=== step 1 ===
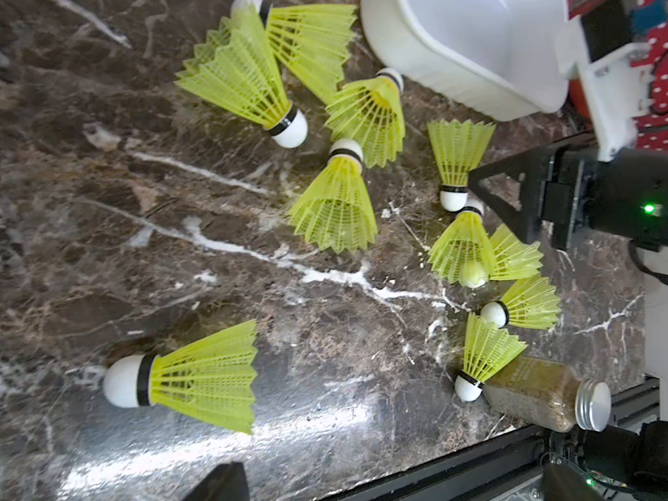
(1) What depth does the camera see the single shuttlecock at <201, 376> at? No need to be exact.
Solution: 212 mm
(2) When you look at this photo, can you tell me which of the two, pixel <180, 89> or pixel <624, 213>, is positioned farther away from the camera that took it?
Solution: pixel <180, 89>
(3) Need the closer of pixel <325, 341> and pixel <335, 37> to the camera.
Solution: pixel <335, 37>
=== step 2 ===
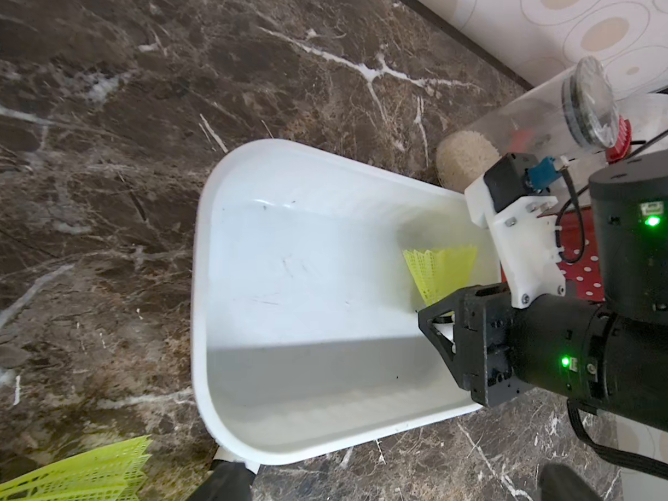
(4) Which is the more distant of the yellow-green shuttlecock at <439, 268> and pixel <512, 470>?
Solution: pixel <512, 470>
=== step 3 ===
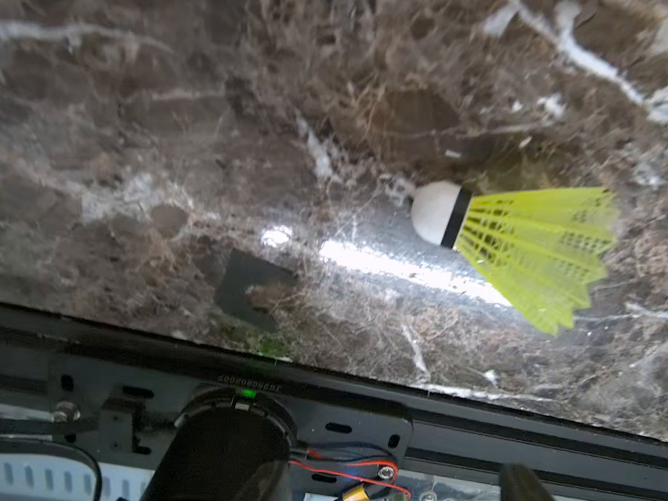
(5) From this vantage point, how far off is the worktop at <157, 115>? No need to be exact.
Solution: 176 mm
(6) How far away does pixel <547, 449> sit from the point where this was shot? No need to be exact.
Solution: 222 mm
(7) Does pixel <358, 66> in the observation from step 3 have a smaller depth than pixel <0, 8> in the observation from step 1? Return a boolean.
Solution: true
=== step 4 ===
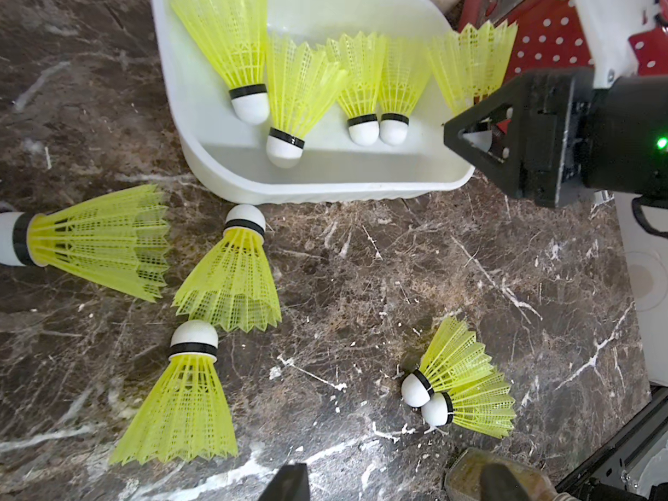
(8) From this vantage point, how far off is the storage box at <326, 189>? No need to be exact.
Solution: 248 mm
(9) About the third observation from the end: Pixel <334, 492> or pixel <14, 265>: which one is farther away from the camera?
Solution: pixel <334, 492>
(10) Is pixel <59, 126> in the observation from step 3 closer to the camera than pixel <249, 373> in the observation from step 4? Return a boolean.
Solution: true
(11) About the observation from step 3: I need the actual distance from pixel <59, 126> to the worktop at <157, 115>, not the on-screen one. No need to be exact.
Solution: 42 mm
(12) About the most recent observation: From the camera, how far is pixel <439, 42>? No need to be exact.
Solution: 294 mm
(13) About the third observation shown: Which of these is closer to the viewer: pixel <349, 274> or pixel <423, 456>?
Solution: pixel <349, 274>
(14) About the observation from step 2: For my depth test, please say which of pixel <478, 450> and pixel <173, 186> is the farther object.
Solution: pixel <478, 450>
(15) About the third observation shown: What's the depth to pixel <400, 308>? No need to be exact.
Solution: 198 mm
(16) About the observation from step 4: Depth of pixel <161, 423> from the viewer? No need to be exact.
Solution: 204 mm
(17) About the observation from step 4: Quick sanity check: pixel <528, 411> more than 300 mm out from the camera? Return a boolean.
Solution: true
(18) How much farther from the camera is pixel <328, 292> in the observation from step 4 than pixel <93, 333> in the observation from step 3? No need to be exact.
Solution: 94 mm
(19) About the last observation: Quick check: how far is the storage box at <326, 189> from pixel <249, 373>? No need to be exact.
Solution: 135 mm
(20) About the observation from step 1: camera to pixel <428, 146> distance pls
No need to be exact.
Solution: 361 mm
